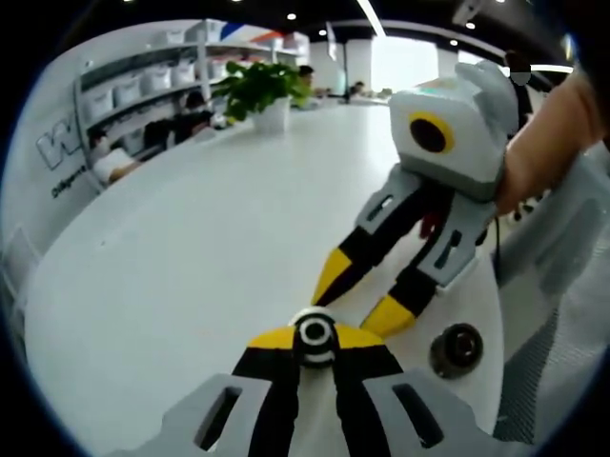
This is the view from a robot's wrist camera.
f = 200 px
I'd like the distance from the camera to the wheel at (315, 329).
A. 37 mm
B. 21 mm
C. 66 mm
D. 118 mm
D
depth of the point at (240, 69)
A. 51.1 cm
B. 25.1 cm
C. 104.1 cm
A
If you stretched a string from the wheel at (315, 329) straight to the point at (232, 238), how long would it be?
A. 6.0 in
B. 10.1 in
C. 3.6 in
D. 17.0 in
A
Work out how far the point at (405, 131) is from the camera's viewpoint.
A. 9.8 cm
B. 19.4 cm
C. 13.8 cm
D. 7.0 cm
A
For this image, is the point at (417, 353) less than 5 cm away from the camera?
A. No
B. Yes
A
